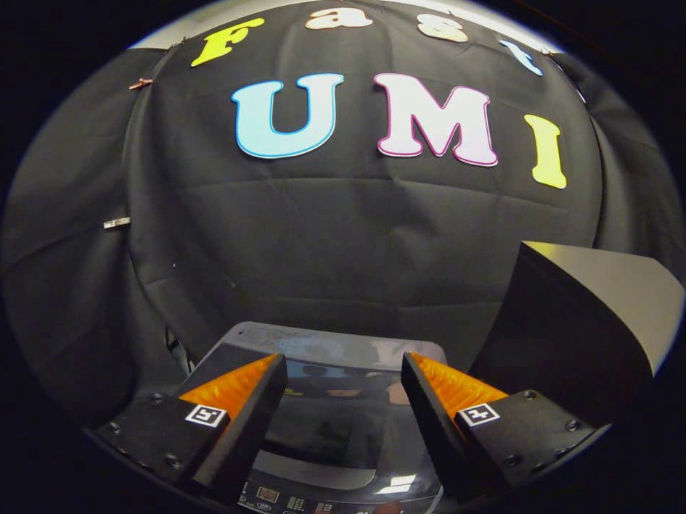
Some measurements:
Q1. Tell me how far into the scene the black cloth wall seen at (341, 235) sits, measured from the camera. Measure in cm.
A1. 61.7 cm.

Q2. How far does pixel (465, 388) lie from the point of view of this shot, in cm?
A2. 8.8 cm.

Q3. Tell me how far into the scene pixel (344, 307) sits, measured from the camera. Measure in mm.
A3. 686 mm.

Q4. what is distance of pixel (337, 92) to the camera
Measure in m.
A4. 0.481 m.

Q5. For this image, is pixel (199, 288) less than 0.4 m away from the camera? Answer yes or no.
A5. No.

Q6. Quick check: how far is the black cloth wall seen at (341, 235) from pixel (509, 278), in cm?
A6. 55.1 cm.

